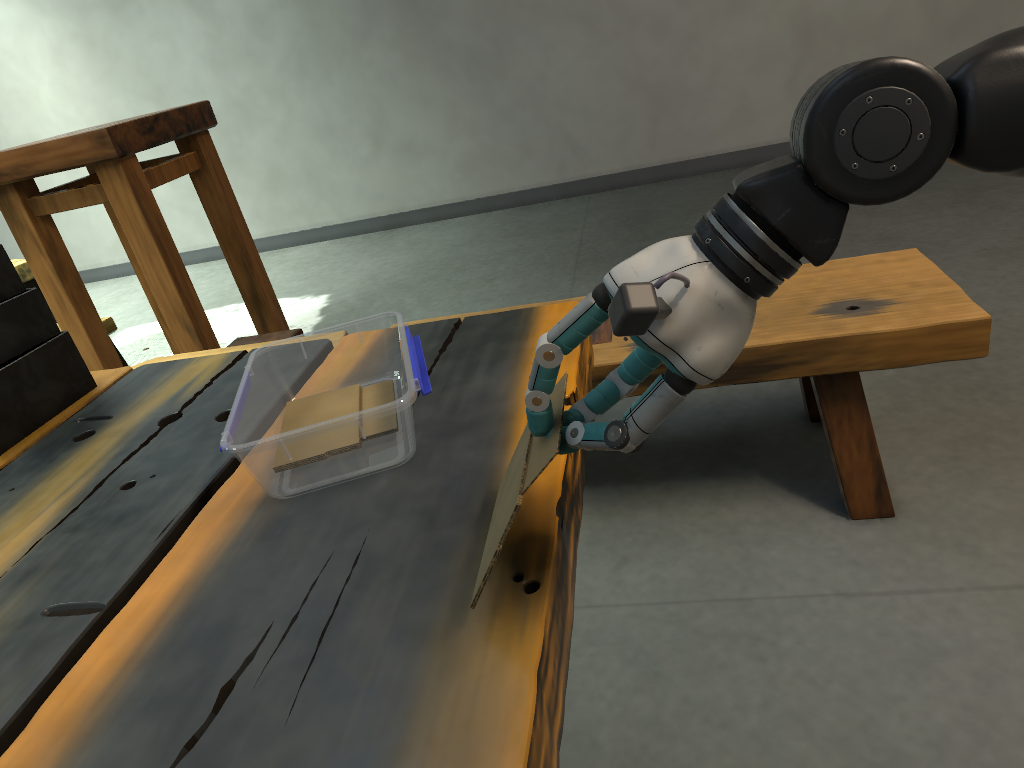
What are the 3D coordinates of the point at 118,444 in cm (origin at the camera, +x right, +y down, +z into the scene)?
(-47.4, 7.3, 86.7)

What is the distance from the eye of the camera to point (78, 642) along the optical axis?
0.562 metres

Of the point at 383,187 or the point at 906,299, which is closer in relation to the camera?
the point at 906,299

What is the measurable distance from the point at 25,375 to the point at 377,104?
3976mm

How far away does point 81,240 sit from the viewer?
5.288 m

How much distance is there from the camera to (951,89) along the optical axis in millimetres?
339

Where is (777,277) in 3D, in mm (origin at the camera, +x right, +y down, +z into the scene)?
(146, -58, 395)

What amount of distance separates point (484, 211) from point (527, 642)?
14.698ft

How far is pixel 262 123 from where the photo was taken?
4.684 metres

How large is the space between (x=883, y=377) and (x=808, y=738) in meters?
1.192

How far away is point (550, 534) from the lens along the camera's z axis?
0.551 meters

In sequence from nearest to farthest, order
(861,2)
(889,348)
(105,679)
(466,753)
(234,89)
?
(466,753) → (105,679) → (889,348) → (861,2) → (234,89)

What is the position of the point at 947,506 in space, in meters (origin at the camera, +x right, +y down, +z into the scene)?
(0.925, 0.260, 1.530)

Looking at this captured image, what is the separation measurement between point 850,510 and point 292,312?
2.925m

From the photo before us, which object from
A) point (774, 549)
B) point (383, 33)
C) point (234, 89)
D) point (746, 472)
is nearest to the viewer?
point (774, 549)

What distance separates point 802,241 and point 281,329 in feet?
9.914

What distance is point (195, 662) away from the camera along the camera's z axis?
0.509 m

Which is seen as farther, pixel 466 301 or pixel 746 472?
pixel 466 301

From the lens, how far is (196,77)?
4602 mm

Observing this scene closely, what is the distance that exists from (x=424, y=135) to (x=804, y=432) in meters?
3.458

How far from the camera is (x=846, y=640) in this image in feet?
4.238

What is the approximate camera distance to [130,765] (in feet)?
1.449
